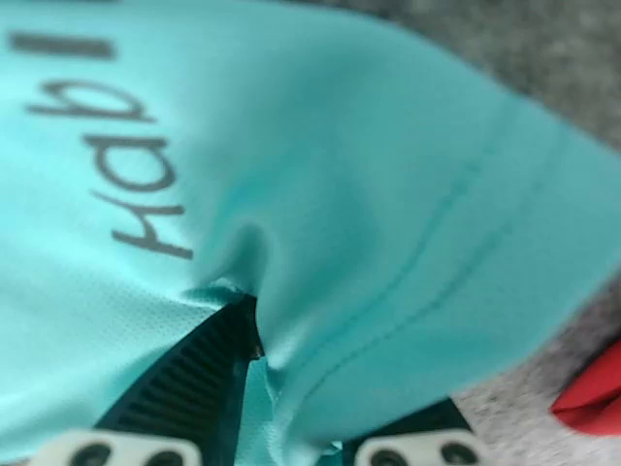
Input: I'd like the distance from the camera to the spot at column 558, row 395. Tell me briefly.
Output: 6.8 inches or so.
Input: What's the camera's distance to the spot at column 152, row 313? Tell me briefly.
Output: Roughly 5.2 inches.
Input: the depth at the spot at column 162, row 291? Tell me briefly.
Output: Maybe 5.1 inches.
